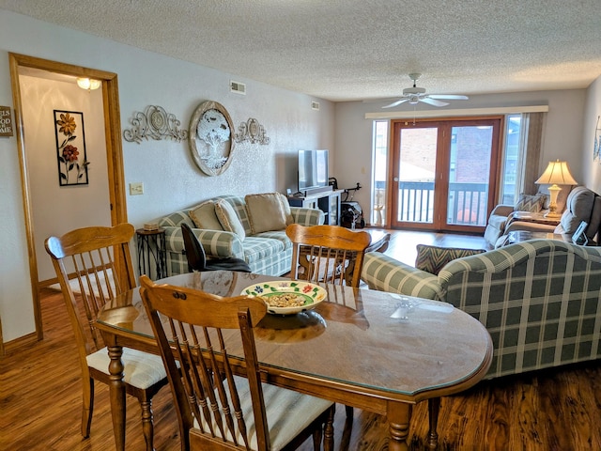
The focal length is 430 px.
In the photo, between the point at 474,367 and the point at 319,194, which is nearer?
the point at 474,367

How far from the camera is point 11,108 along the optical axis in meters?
2.94

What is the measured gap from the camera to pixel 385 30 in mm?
3324

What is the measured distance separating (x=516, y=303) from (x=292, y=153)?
15.4 ft

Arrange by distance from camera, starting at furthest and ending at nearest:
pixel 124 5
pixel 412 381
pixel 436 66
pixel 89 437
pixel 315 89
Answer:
pixel 315 89
pixel 436 66
pixel 124 5
pixel 89 437
pixel 412 381

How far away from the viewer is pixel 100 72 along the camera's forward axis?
3.54 m

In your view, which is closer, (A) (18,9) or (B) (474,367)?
(B) (474,367)

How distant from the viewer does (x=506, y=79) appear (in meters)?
5.54

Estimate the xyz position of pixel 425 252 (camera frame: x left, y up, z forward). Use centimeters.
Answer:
(-74, -16, 253)

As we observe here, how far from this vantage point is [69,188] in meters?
4.89

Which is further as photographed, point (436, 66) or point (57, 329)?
point (436, 66)

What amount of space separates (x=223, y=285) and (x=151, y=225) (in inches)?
82.1

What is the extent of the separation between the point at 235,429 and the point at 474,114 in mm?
6858

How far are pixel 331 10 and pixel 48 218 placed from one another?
3.76 m

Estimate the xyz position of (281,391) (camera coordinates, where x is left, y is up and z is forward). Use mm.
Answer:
(71, -614, 1583)

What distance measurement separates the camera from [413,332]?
1529 millimetres

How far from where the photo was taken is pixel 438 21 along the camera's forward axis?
309cm

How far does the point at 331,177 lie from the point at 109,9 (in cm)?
575

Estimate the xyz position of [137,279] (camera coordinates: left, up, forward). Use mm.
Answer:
(1581, -524, 4145)

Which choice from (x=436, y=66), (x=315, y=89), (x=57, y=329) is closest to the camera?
(x=57, y=329)

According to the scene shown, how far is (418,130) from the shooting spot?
7645 mm

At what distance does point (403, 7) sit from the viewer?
2795 millimetres

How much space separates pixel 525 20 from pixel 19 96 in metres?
3.64
